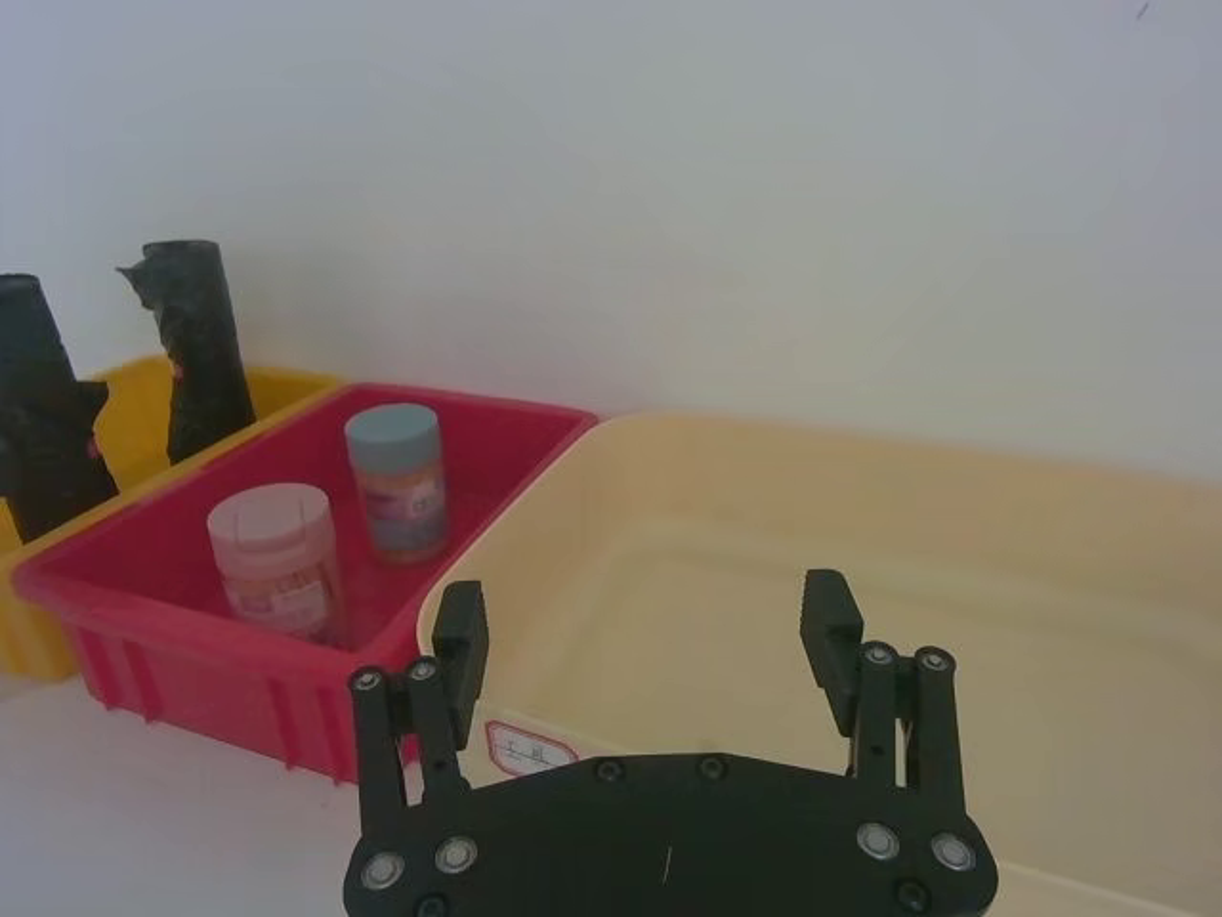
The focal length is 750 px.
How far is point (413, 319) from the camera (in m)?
0.480
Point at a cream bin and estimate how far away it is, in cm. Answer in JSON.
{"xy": [862, 444], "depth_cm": 40.0}
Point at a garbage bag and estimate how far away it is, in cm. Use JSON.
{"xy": [189, 352], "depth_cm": 45.0}
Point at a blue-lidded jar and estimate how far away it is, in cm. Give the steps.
Location: (394, 480)
Endpoints: (391, 403), (405, 559)
Size in pixels = sqrt((405 - 391)^2 + (559 - 403)^2) = 157 px
Actual size ≈ 8.7 cm
Distance from the camera = focal length * actual size / size in pixels = 750 * 8.7 / 157 = 41.6 cm
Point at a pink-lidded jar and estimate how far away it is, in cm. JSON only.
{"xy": [279, 556], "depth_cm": 31.1}
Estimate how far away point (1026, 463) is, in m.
0.376
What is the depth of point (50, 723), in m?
0.328
